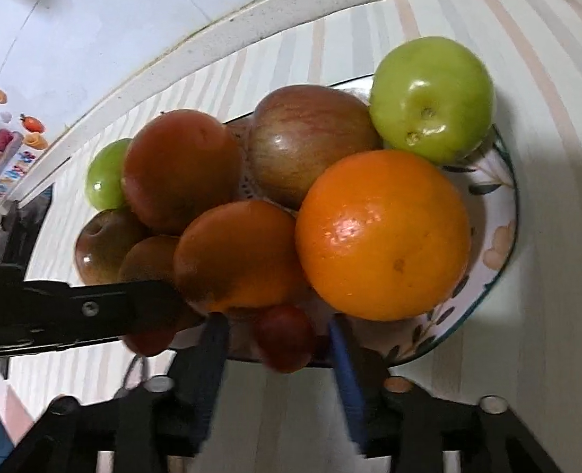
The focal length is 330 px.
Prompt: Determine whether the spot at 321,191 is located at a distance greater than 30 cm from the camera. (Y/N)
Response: N

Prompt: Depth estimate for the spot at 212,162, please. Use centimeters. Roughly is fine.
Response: It's 17 cm away.

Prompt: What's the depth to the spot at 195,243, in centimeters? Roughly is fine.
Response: Roughly 13 cm.

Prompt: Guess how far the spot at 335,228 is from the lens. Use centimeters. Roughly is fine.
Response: It's roughly 10 cm from the lens.

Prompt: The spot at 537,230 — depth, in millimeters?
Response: The depth is 120 mm.

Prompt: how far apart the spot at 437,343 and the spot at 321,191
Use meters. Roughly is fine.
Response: Around 0.07 m, point to point.

